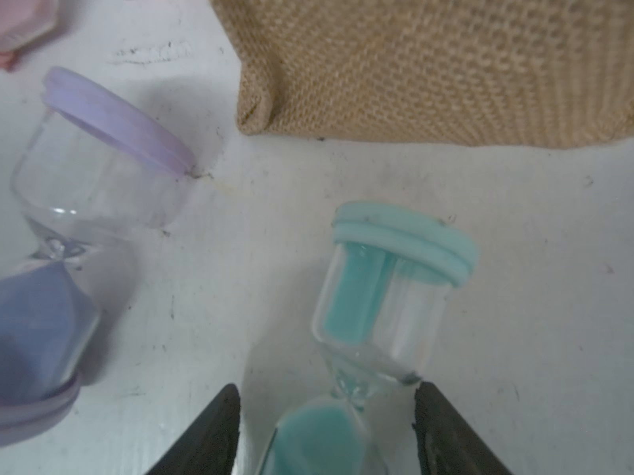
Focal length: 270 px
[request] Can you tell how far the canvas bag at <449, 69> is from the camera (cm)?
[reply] 7.5
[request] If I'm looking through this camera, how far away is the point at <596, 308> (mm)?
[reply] 104
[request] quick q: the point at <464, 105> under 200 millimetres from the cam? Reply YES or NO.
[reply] YES
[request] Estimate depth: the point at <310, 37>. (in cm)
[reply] 7.6
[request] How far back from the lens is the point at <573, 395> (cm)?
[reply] 9.8
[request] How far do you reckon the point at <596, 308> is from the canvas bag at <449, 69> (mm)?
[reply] 99
